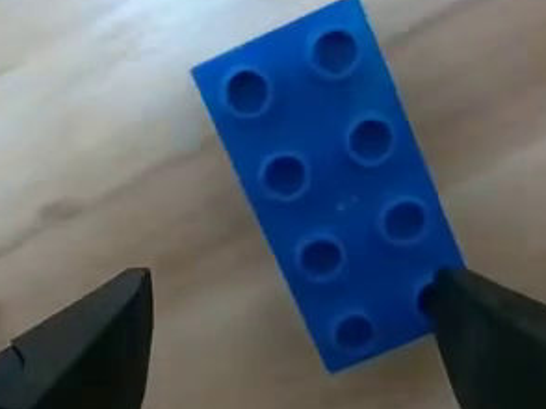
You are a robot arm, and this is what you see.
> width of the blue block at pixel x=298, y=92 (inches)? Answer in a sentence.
A grasp on the blue block at pixel x=298, y=92 requires a jaw opening of about 1.2 inches.
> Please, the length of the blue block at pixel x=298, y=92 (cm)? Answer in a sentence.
End to end, the blue block at pixel x=298, y=92 spans about 6.0 centimetres.
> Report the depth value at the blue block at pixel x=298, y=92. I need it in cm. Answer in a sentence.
The distance from the camera to the blue block at pixel x=298, y=92 is 10.3 centimetres.
